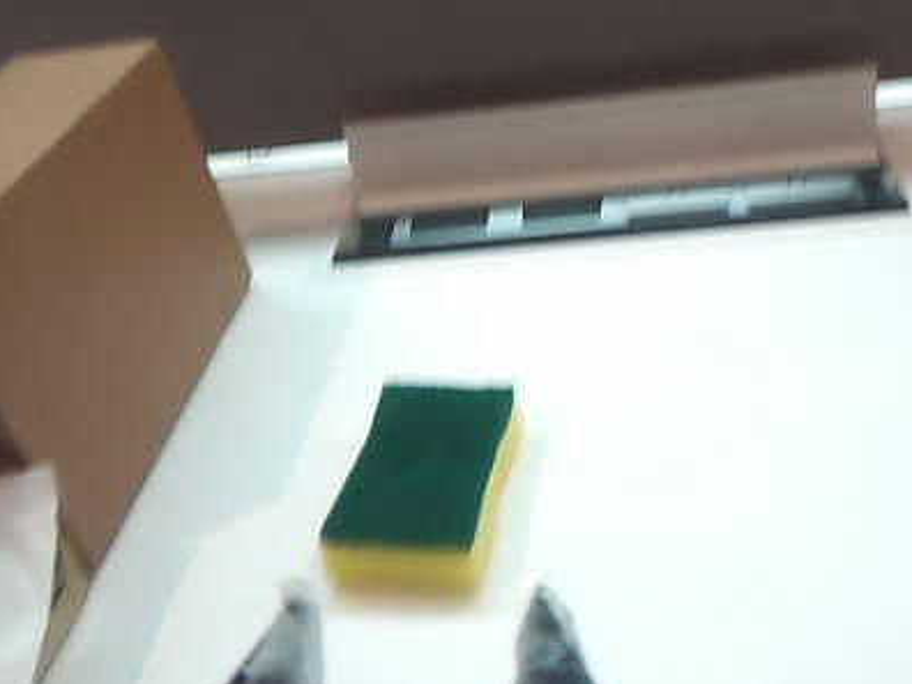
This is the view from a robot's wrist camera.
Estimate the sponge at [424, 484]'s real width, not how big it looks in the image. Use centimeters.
That'd be about 7.1 centimeters.
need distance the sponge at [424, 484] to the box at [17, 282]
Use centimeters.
Around 19.9 centimeters.
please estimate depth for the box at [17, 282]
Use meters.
That's 0.456 meters.
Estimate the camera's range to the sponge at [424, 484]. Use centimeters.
Approximately 47.4 centimeters.
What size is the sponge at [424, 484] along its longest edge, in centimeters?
It comes to about 10.3 centimeters.
